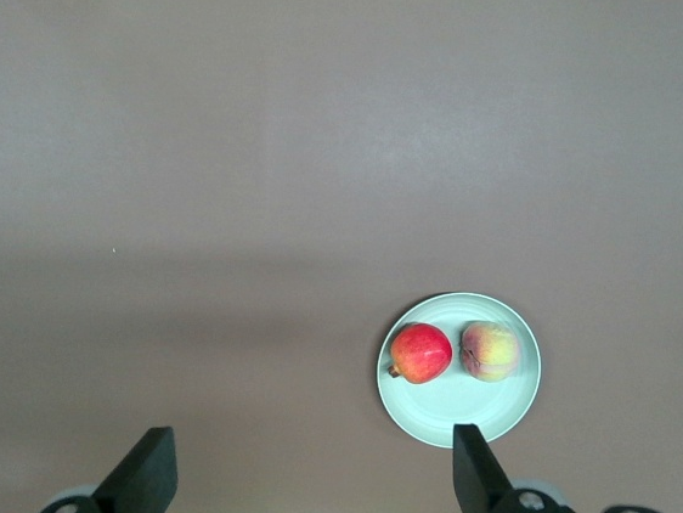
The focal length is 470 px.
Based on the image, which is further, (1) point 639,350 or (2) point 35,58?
(1) point 639,350

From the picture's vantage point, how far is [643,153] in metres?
0.606

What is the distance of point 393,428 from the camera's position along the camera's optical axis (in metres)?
0.671

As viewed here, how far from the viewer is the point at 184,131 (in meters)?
0.615

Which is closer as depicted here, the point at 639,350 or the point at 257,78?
the point at 257,78

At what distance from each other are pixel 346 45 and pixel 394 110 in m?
0.100

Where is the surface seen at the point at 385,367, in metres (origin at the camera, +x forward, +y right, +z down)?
(0.642, 0.061, 0.152)

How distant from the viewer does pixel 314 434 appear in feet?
2.214

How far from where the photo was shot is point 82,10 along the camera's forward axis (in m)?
0.595

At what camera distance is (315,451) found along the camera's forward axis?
0.679 meters

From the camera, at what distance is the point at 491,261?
632 mm

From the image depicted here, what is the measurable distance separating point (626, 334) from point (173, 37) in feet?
2.373

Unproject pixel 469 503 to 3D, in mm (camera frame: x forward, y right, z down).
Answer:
(127, 35, 68)

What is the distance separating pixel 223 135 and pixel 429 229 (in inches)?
11.73

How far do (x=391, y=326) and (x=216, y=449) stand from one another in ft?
1.027

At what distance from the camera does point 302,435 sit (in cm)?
67.5

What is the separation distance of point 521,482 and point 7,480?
761 mm

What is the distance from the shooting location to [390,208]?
625 mm

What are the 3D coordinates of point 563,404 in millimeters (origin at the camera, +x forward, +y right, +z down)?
(659, 315, 210)

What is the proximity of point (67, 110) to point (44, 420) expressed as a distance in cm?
44.1

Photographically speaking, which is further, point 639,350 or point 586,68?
point 639,350
